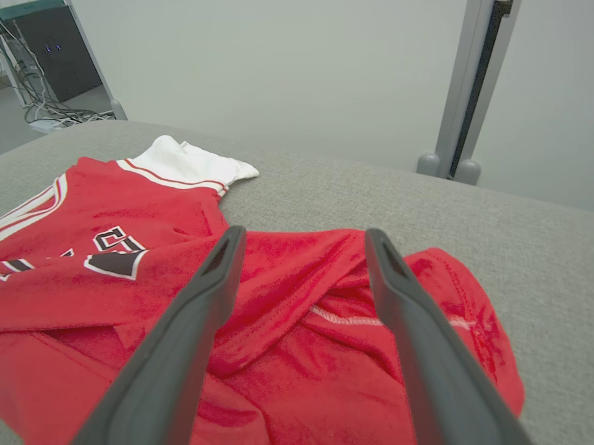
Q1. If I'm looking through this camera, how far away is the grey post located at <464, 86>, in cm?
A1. The grey post located at <464, 86> has a depth from the camera of 45.8 cm.

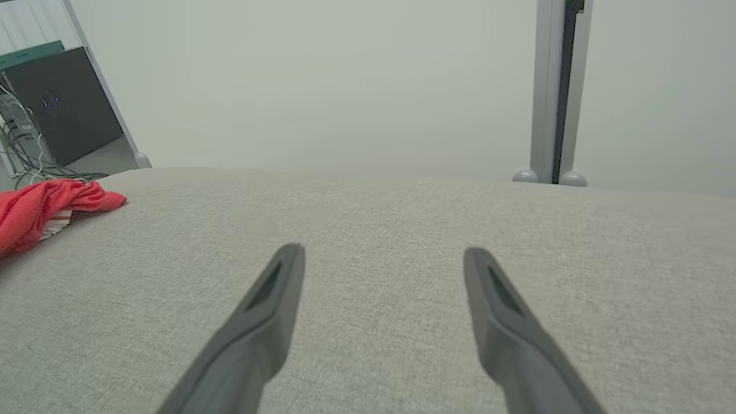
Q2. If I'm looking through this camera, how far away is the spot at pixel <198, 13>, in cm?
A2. The spot at pixel <198, 13> has a depth from the camera of 77.8 cm.

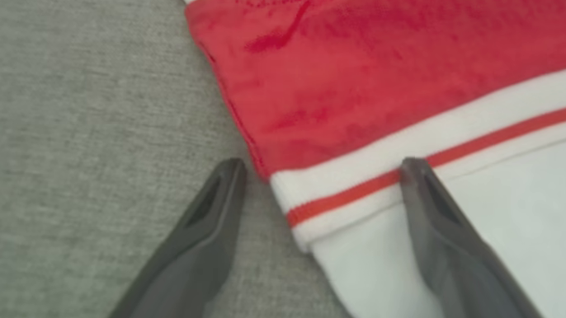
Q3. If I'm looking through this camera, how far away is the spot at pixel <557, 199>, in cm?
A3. The spot at pixel <557, 199> has a depth from the camera of 10.2 cm.

